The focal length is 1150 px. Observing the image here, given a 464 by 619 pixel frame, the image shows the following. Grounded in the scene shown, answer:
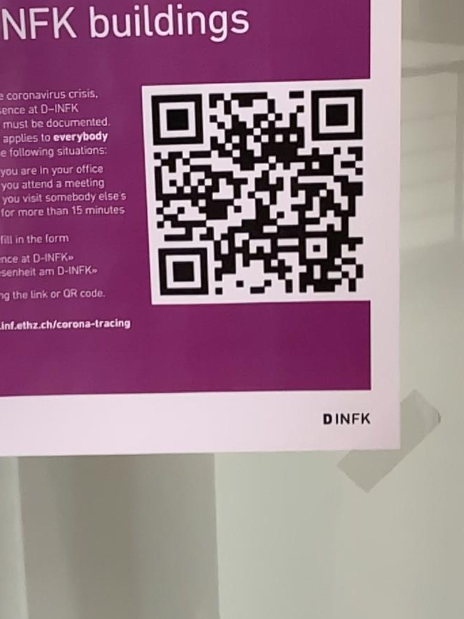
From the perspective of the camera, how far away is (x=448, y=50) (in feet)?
3.13

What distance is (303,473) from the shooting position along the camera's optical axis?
3.81 feet

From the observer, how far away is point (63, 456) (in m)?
0.99

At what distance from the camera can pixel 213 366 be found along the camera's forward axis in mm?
502

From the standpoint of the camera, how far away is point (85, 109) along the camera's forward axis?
0.46 m

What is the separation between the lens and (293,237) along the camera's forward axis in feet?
1.57

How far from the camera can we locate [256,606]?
125cm

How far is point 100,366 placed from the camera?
499 millimetres

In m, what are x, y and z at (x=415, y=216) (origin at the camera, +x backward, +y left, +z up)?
(-1.01, -0.16, 0.08)

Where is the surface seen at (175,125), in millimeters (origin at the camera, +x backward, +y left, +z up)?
(-465, 23, 75)

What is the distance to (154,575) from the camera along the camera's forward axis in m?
1.19
